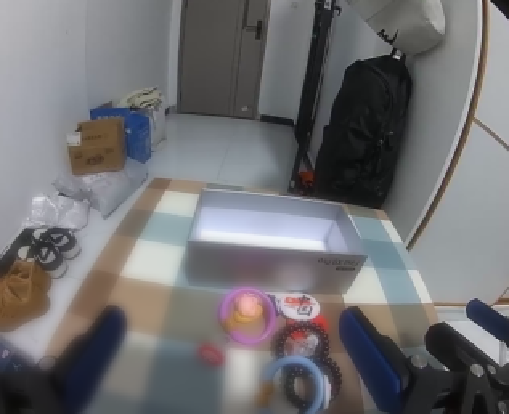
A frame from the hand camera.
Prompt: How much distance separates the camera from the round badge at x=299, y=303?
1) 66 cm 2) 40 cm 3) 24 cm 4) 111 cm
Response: 3

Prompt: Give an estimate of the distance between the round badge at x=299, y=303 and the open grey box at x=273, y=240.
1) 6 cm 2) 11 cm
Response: 2

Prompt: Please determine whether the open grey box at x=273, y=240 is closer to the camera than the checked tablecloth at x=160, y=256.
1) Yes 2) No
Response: 2

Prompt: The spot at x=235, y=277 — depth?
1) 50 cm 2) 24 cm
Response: 2

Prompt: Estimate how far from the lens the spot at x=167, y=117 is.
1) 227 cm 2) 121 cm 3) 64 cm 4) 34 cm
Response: 1

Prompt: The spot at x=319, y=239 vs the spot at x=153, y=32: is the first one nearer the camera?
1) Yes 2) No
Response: 1

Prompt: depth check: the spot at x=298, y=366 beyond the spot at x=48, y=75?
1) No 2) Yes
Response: 1

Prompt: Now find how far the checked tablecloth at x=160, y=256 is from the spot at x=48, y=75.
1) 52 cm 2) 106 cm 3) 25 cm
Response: 2

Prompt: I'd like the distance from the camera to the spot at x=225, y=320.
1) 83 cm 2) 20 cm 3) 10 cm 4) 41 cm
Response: 2

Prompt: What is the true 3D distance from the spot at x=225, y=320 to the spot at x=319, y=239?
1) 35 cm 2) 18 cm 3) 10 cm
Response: 2

